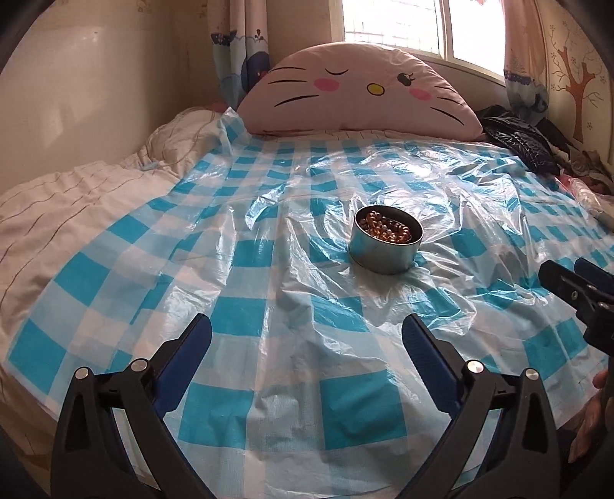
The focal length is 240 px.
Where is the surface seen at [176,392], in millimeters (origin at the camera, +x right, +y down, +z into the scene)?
(-48, 53, 67)

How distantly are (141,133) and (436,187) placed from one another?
992 mm

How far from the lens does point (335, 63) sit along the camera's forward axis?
74.1 centimetres

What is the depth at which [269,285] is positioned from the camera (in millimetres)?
278

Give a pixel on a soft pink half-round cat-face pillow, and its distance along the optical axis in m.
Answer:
(357, 92), 0.772 m

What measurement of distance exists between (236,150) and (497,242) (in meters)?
0.747

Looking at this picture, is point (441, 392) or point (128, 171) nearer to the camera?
point (441, 392)

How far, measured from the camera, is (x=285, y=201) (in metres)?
0.425

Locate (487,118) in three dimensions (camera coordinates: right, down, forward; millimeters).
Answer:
(897, -646, 762)

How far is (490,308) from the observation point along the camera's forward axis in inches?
7.99

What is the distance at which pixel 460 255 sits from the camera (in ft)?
0.961

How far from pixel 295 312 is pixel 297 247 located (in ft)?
0.375

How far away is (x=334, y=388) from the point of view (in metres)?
0.149

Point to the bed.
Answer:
(58, 207)

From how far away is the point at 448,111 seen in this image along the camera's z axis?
735 millimetres

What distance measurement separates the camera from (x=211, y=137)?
25.29 inches

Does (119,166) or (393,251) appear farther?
(119,166)

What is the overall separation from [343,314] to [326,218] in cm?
18.4

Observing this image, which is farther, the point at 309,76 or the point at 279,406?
the point at 309,76
